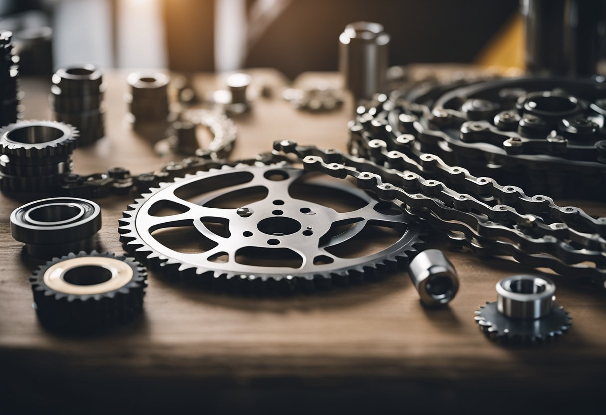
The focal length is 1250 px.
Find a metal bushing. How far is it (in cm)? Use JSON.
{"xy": [524, 311], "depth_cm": 62.1}
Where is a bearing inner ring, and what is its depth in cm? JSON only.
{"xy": [87, 276], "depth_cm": 65.4}
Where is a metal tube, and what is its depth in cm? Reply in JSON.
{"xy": [364, 58], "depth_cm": 94.9}
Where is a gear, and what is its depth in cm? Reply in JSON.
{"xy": [264, 229], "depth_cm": 72.0}
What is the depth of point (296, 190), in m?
0.793
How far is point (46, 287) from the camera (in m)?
0.624
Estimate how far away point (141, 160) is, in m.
0.868
